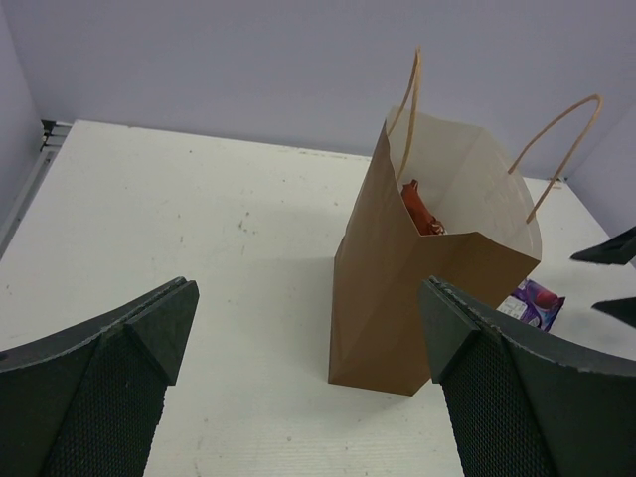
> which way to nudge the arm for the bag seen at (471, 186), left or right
right
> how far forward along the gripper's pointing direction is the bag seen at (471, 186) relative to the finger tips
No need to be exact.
approximately 27 centimetres
